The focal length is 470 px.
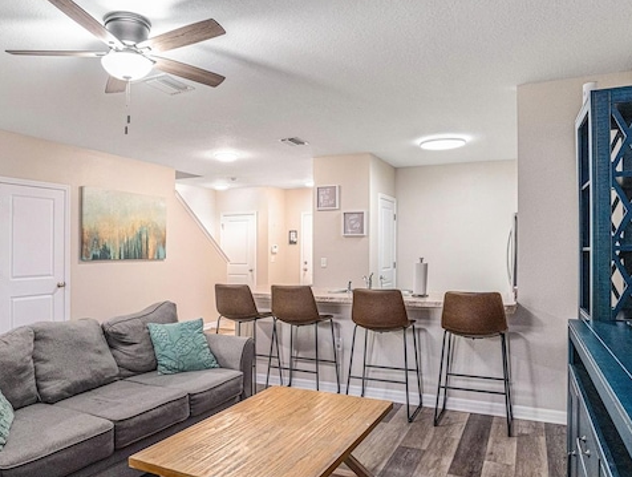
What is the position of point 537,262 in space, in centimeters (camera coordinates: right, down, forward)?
(161, 18, 352)

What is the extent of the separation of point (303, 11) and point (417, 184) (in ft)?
15.9

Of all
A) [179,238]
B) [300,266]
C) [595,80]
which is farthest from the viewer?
[300,266]

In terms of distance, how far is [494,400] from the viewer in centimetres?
376

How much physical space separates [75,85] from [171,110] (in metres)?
0.83

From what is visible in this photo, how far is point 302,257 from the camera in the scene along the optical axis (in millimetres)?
9507

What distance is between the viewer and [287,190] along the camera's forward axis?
31.5 feet

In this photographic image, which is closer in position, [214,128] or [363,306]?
[363,306]

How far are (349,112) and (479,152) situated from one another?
2576 millimetres

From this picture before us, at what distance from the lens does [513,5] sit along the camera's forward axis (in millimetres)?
2420

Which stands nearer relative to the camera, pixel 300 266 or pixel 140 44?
pixel 140 44

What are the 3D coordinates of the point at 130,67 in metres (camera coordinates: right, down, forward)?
(-0.95, -0.87, 2.38)

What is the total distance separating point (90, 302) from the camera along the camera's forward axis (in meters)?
5.39

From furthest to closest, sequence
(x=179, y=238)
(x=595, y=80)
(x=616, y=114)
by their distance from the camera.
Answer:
1. (x=179, y=238)
2. (x=595, y=80)
3. (x=616, y=114)

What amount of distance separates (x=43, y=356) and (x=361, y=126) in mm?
3350

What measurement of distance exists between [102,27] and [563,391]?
3.76 m

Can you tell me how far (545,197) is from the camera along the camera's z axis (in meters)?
3.50

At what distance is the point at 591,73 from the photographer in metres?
3.35

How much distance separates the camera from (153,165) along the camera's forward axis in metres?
6.37

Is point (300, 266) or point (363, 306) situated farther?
point (300, 266)

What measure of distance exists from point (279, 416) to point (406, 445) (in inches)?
47.5

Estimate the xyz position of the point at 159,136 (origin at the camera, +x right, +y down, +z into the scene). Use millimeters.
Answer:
(-1652, -1076, 4892)

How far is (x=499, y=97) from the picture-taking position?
3832 millimetres
